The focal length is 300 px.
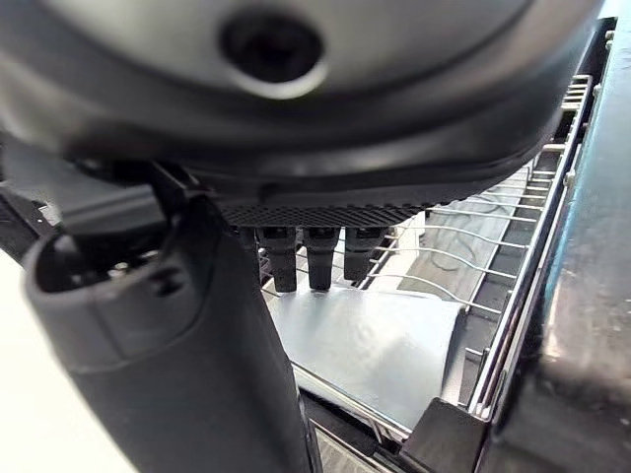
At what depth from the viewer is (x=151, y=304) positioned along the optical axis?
0.045 meters

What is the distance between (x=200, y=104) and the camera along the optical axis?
46 mm

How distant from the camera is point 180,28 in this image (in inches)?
1.55

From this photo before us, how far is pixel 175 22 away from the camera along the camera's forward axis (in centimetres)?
3.9

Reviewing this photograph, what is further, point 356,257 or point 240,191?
point 356,257

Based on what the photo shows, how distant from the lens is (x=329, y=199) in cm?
6.9

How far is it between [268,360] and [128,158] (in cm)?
4.8

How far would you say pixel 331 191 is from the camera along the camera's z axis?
0.065 m

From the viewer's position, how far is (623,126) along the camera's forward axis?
0.111 meters

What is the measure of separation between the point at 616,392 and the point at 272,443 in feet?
0.251

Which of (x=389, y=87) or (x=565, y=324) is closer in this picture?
(x=389, y=87)

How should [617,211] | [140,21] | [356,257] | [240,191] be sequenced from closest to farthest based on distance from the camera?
[140,21]
[240,191]
[617,211]
[356,257]

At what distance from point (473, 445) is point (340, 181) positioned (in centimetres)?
8.0

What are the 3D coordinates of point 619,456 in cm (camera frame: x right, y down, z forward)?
(6.8, 4.7, 6.4)

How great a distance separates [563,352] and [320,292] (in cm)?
11.8

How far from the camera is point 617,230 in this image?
8.5 cm

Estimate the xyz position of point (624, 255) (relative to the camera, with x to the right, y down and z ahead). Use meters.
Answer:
(0.083, 0.002, 0.079)

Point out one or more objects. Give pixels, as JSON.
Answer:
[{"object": "flat white dish", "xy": [375, 345]}]
